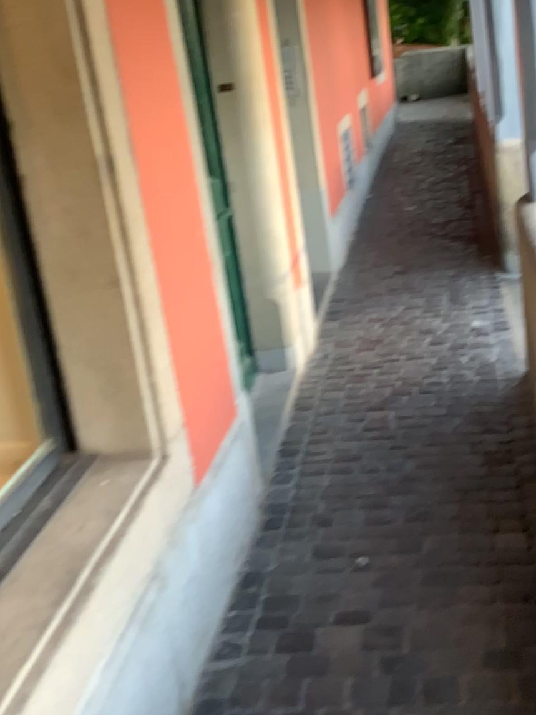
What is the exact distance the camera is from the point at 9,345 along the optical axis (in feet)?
7.91

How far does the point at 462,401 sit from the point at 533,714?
184 centimetres

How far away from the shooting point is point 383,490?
319 cm

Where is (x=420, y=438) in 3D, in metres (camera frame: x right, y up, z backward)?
(0.55, -0.29, -3.53)

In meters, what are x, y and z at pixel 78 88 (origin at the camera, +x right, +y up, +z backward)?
(-0.40, 0.57, -2.10)

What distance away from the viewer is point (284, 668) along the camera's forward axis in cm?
238

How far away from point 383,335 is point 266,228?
84cm

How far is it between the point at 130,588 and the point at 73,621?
239 millimetres

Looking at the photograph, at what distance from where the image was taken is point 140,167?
2336 millimetres

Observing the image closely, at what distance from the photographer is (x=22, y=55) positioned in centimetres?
207

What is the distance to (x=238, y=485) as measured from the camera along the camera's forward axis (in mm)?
2996

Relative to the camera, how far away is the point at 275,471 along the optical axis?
344cm

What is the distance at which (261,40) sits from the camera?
4.28m

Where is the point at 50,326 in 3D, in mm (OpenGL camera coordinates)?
(-493, 72, -2283)

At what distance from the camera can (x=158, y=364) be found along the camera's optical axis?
234 centimetres
